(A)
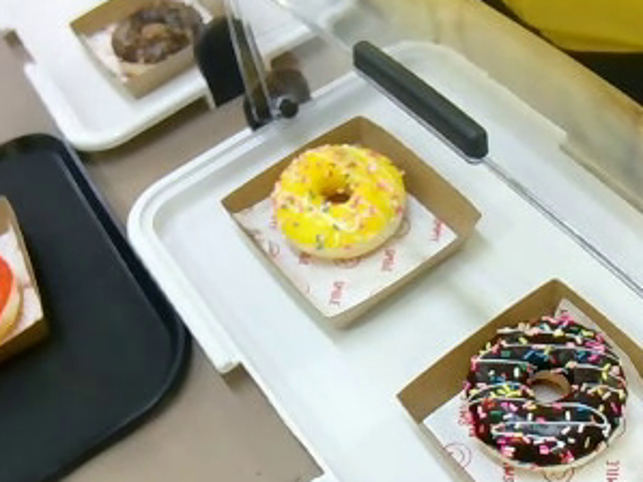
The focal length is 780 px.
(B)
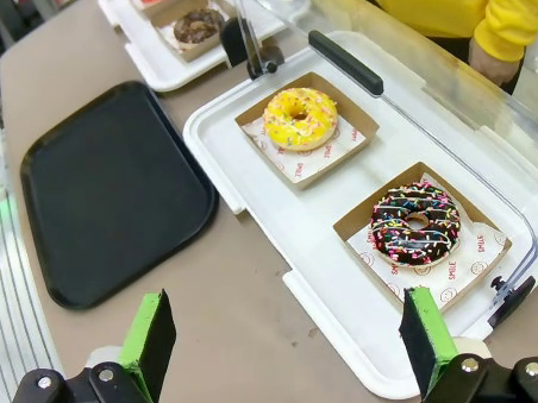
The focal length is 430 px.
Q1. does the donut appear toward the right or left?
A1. right

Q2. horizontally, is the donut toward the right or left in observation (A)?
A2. right

